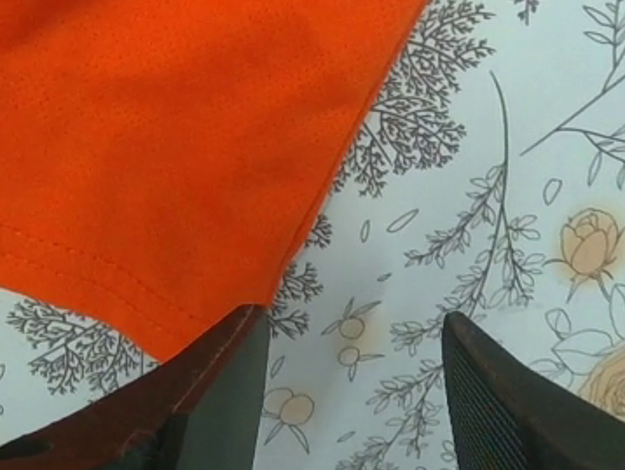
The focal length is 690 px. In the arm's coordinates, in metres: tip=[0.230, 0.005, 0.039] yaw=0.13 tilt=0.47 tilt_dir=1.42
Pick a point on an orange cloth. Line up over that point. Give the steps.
Orange cloth: pixel (109, 39)
Going straight down, the gripper lands at: (335, 265)
Offset right in the picture ≈ -0.048 m
Offset up in the picture ≈ 0.058 m
Picture right, in the arm's axes = (cos(yaw), sin(yaw)) = (cos(0.13), sin(0.13)) = (0.992, 0.130)
Picture up, in the arm's axes = (-sin(yaw), cos(yaw)) = (-0.130, 0.992)
Move = offset right × picture right + offset up × picture up = -0.048 × (0.992, 0.130) + 0.058 × (-0.130, 0.992) = (-0.055, 0.051) m
New position = tip + move = (0.230, 0.005) + (-0.055, 0.051) = (0.175, 0.056) m
Distance to move = √((-0.055)² + 0.051²) = 0.075 m
Lined up to begin with (within 0.02 m)? 0.075 ≥ 0.02, so no
